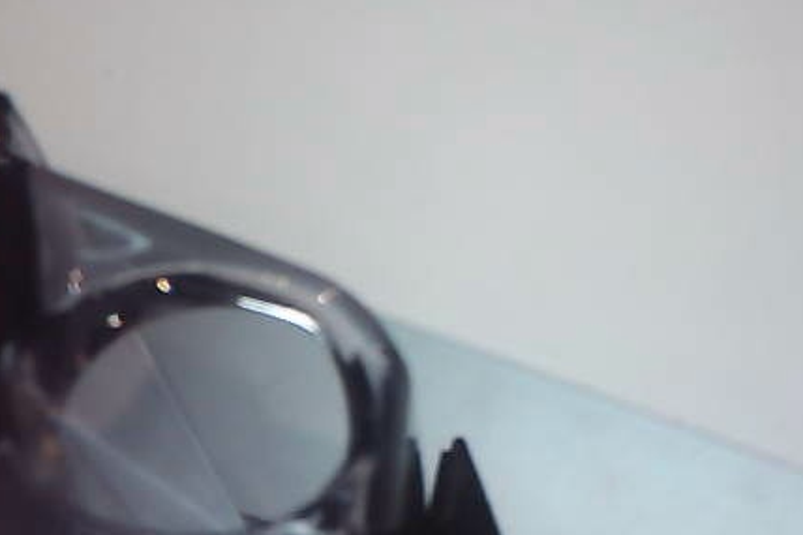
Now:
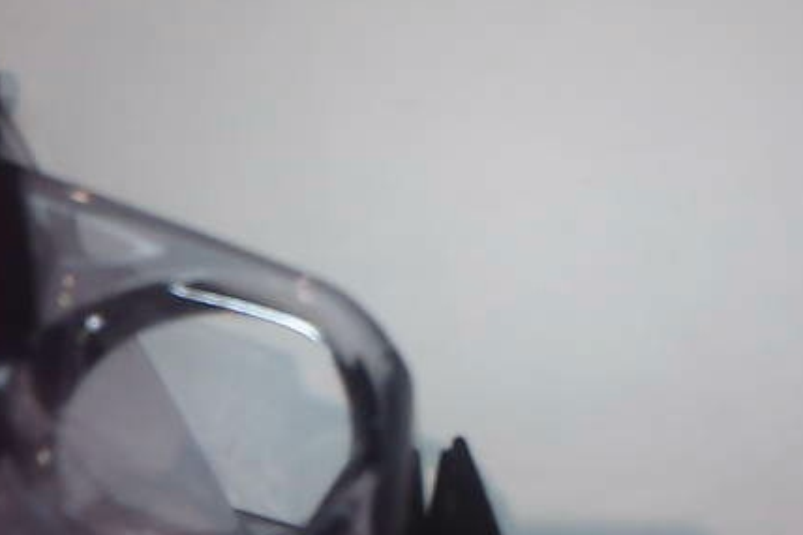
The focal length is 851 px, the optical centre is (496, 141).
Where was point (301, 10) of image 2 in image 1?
out of view
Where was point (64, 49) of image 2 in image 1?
out of view
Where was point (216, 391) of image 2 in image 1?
out of view
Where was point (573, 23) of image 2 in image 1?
out of view
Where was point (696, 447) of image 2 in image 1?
out of view
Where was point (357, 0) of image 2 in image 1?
out of view
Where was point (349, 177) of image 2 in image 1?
out of view
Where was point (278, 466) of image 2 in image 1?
out of view
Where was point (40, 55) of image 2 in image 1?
out of view
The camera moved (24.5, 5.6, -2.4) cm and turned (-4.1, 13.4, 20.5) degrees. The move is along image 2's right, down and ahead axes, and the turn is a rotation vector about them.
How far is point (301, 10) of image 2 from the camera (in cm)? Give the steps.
In image 1: out of view, so can't triangulate
Estimated depth ≈ 23.7 cm
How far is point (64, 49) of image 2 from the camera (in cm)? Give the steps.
In image 1: out of view, so can't triangulate
Estimated depth ≈ 23.3 cm
